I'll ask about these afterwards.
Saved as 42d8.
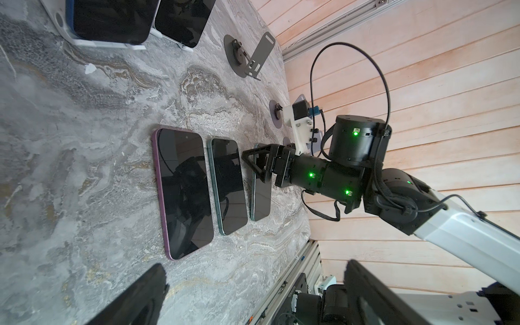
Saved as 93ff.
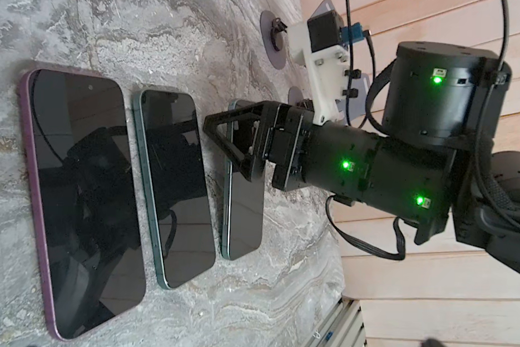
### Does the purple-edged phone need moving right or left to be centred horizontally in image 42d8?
right

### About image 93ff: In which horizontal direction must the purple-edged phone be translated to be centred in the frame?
right

